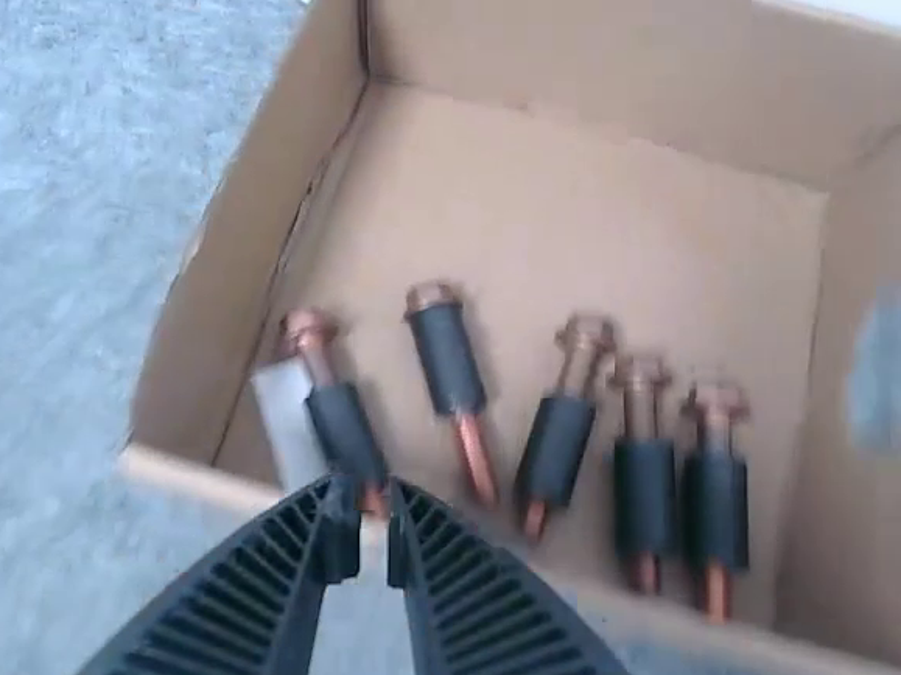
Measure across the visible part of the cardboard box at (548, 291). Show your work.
Real span: about 20.3 cm
Edges: (202, 224), (851, 350)
Apparent span = sqrt((851 - 202)^2 + (350 - 224)^2) = 661 px
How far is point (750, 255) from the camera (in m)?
0.255
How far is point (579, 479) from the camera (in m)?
0.228
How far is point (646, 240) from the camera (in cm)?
25.5
